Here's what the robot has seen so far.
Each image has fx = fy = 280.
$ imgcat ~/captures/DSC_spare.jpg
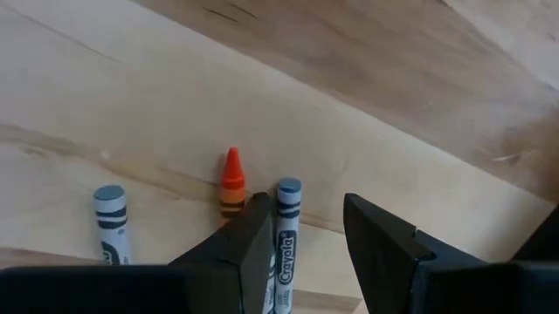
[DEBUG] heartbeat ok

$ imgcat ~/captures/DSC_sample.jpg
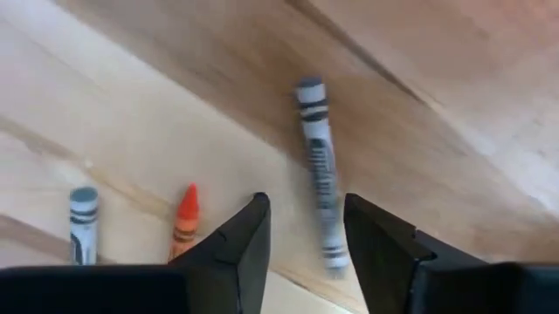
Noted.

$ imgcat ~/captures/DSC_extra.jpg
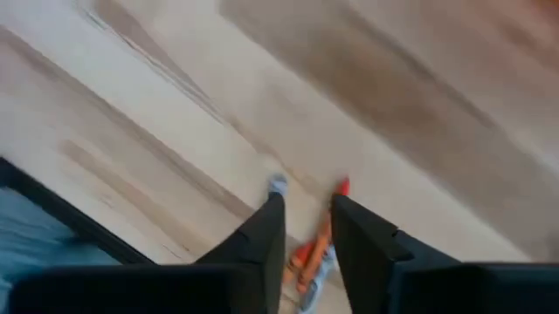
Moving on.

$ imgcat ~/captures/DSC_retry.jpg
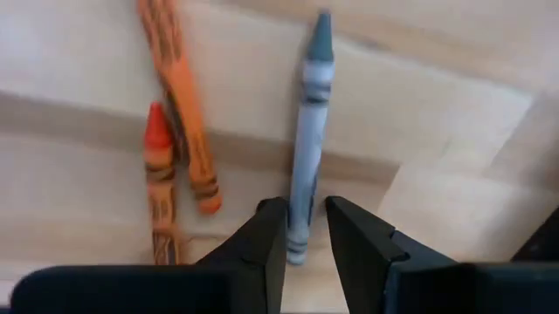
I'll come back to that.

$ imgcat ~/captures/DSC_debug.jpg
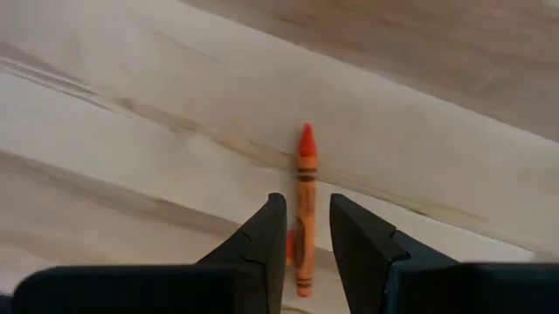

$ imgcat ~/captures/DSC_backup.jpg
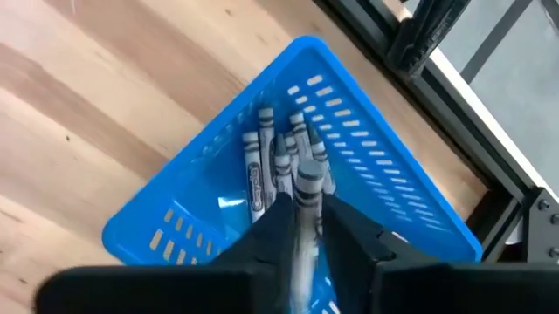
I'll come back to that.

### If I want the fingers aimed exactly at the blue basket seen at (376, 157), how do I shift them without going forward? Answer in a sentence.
Translate 3.8 cm right and 0.2 cm up.

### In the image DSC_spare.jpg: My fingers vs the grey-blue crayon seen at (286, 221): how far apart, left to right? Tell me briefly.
Around 1.0 cm left.

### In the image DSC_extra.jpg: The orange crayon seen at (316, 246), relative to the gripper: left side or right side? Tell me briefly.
Should be right.

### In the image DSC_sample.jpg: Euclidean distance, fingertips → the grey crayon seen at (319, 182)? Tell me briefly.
roughly 0.9 cm

